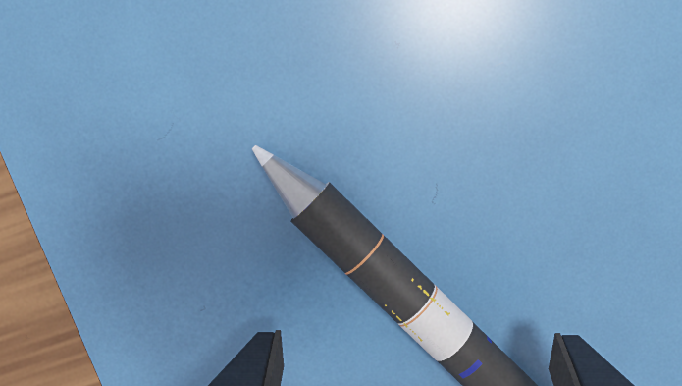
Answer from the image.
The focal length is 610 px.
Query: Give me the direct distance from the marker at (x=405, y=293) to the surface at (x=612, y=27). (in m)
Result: 0.087
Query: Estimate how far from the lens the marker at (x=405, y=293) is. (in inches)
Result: 6.0
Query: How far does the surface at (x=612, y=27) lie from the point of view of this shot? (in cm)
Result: 15.4
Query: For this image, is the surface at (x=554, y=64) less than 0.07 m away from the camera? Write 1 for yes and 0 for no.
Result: 0
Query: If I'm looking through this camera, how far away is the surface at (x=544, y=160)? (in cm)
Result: 16.0
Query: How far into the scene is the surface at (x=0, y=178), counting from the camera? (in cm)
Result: 16.5
